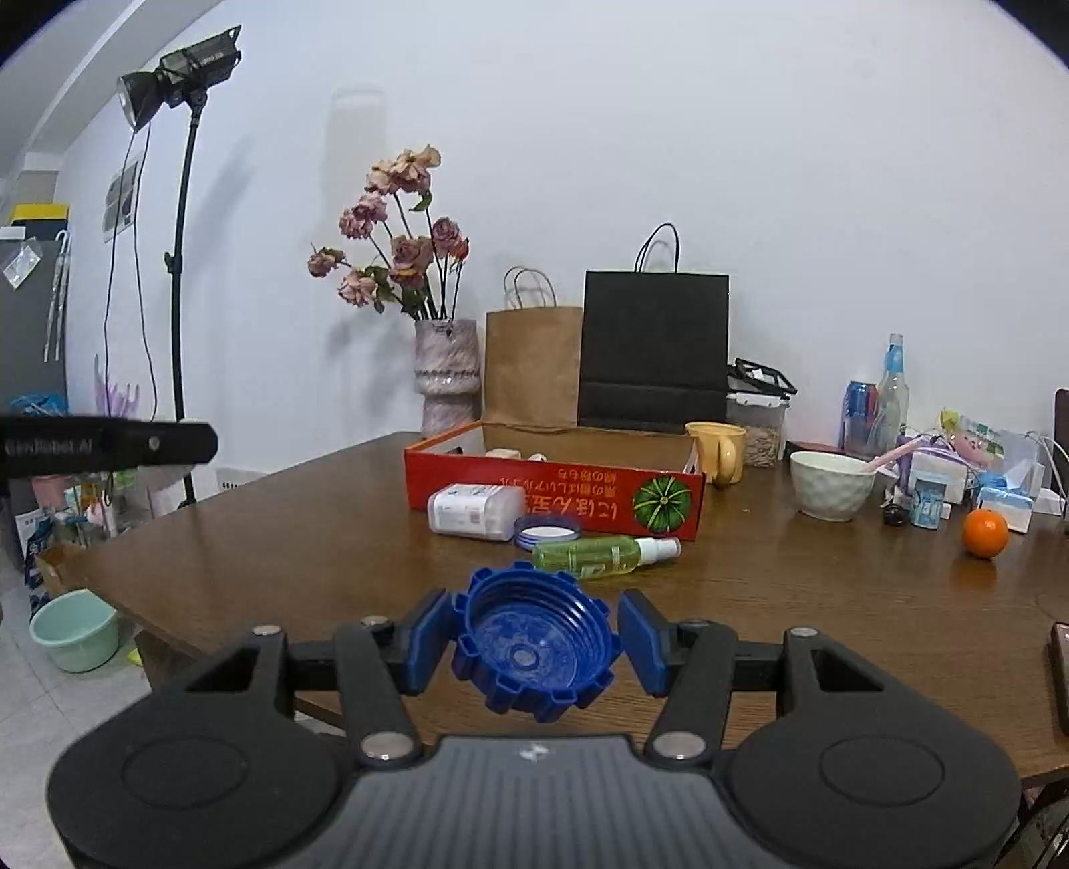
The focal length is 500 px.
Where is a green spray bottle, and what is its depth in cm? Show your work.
Location: (605, 553)
Opposite edges: (603, 536), (607, 576)
Apparent size = √((607 − 603)² + (576 − 536)²) = 40 px
Physical size ≈ 3.4 cm
Distance from the camera = focal length × physical size / apparent size = 500 × 3.4 / 40 = 42.5 cm
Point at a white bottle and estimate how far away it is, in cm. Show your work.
Location: (475, 512)
Opposite edges: (427, 509), (524, 515)
Apparent size = √((524 − 427)² + (515 − 509)²) = 97 px
Physical size ≈ 9.6 cm
Distance from the camera = focal length × physical size / apparent size = 500 × 9.6 / 97 = 49.5 cm
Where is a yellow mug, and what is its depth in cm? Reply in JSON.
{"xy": [719, 452], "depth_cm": 67.0}
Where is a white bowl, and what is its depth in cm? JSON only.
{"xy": [832, 485], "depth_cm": 51.3}
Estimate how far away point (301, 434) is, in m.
1.23
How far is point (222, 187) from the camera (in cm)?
112.8
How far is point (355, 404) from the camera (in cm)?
115.2
